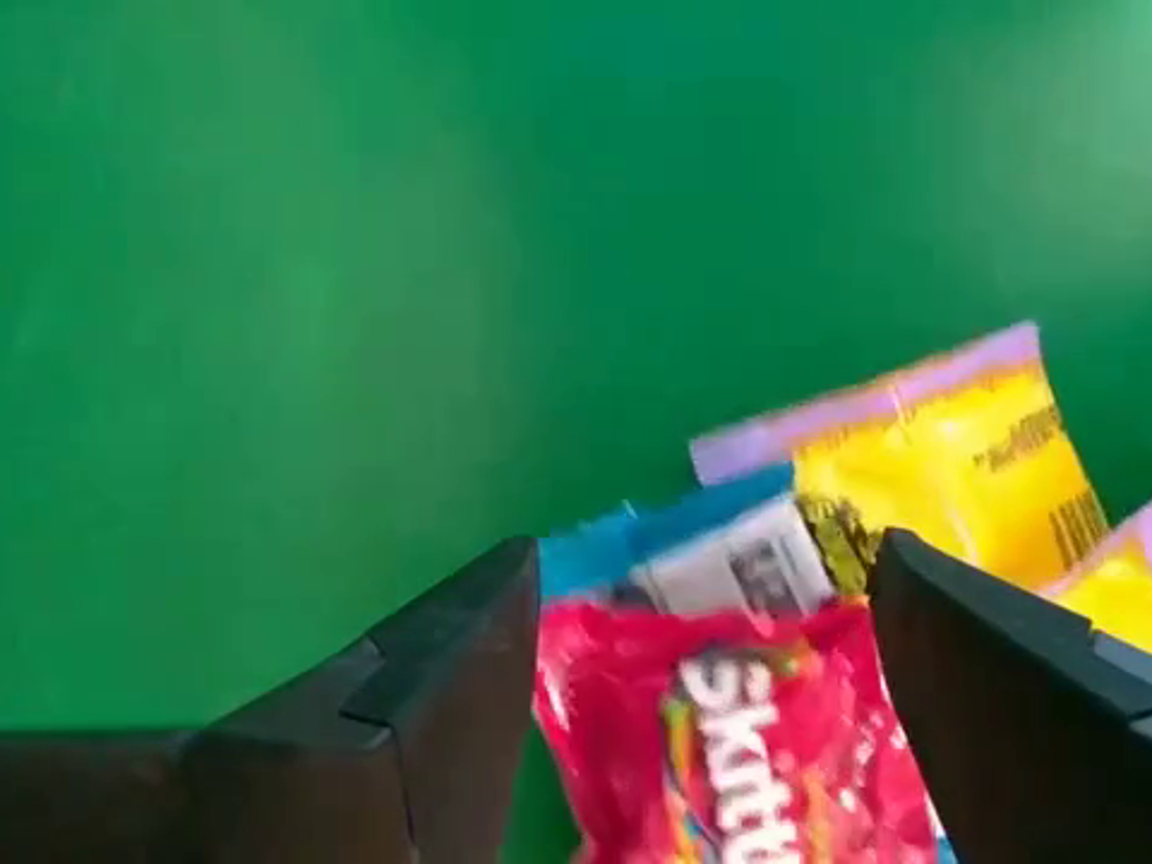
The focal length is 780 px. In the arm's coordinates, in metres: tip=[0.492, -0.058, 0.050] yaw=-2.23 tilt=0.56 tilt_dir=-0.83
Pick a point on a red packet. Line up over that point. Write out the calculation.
Red packet: at (728, 718)
Spot straight below the gripper: (674, 571)
Offset right in the image ~ 0.007 m
Offset up in the image ~ -0.025 m
Image right, in the arm's axes = (cos(yaw), sin(yaw)) = (cos(-2.23), sin(-2.23)) = (-0.612, -0.790)
Image up, in the arm's axes = (-sin(yaw), cos(yaw)) = (0.790, -0.612)
Move = offset right * image right + offset up * image up = 0.007 * (-0.612, -0.790) + (-0.025) * (0.790, -0.612) = (-0.024, 0.010) m
Target = tip + move = (0.492, -0.058) + (-0.024, 0.010) = (0.468, -0.048) m
Distance to move = sqrt((-0.024)**2 + 0.010**2) = 0.026 m
Lined up before moving (within 0.02 m)? 0.026 >= 0.02, so no
